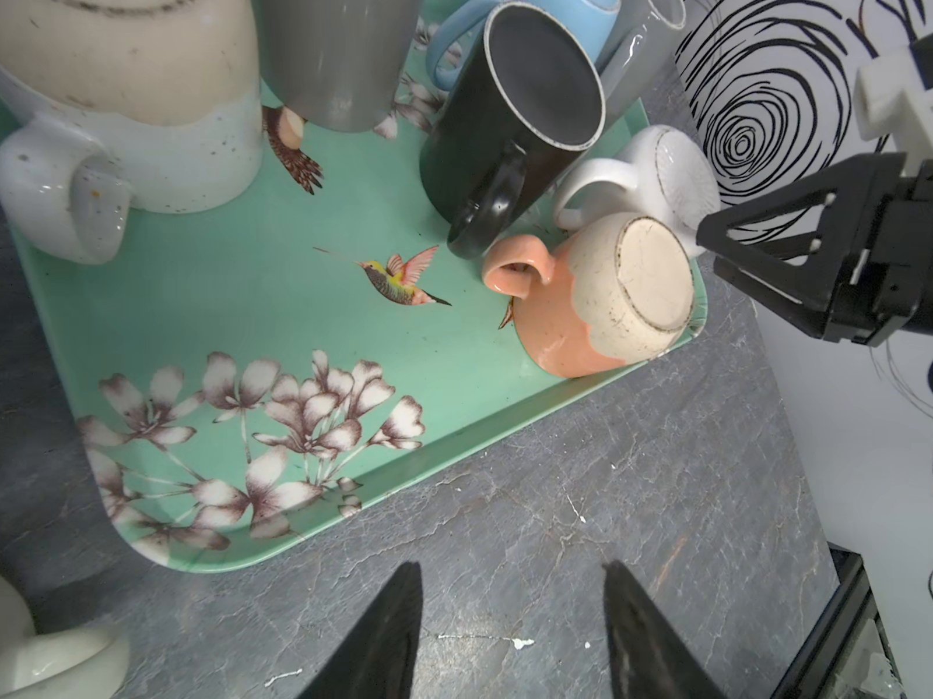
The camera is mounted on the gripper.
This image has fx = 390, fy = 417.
Suppose the robot wants the white mug at (678, 163) to leave its view as fast as possible. Should it rotate the camera left or right? left
If the white mug at (678, 163) were dragged vertically to the bottom of the photo, would the bottom-left quarter contain it? no
